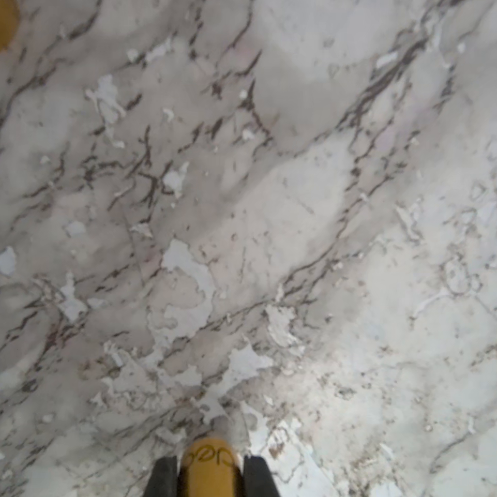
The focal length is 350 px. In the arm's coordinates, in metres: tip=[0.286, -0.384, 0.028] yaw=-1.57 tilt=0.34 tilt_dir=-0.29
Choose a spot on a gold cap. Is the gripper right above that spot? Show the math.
Gold cap: pixel (209, 496)
Spot straight below the gripper: (203, 471)
Error right in the image ≈ 0.000 m
Error up in the image ≈ 0.007 m, ignoring height (the point only appears below the landing spot because of the viewpoint)
Image right, in the arm's axes = (cos(yaw), sin(yaw)) = (cos(-1.57), sin(-1.57)) = (0.001, -1.000)
Image up, in the arm's axes = (-sin(yaw), cos(yaw)) = (1.000, 0.001)
Move = error right × image right + error up × image up = 0.000 × (0.001, -1.000) + 0.007 × (1.000, 0.001) = (0.007, 0.000) m
Goal = tip + move = (0.286, -0.384) + (0.007, 0.000) = (0.293, -0.384) m
Distance to move = √(0.007² + 0.000²) = 0.007 m
Lined up (within 0.02 m)? 0.007 < 0.02, so yes
